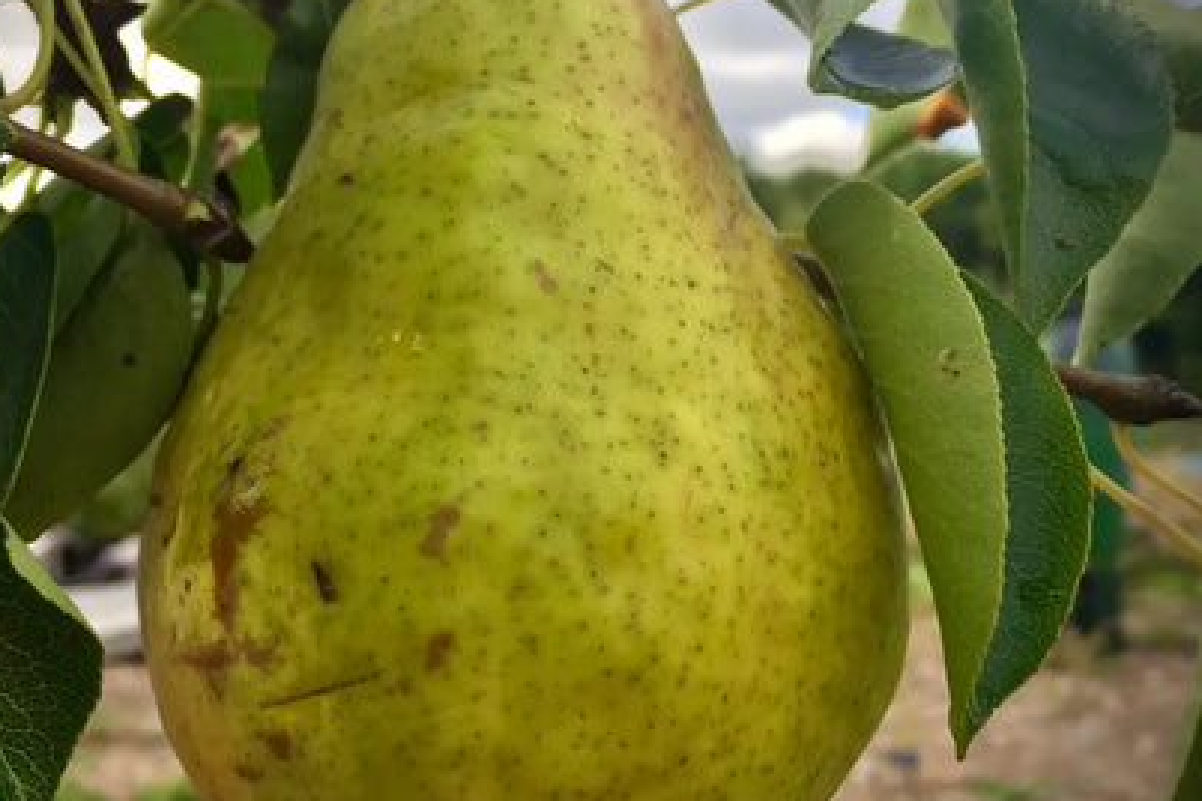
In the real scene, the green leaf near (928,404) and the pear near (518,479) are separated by 2 in, point to point.
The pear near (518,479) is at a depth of 9 in.
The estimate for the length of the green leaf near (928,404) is 2 in.
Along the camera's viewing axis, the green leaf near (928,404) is 9 in out.
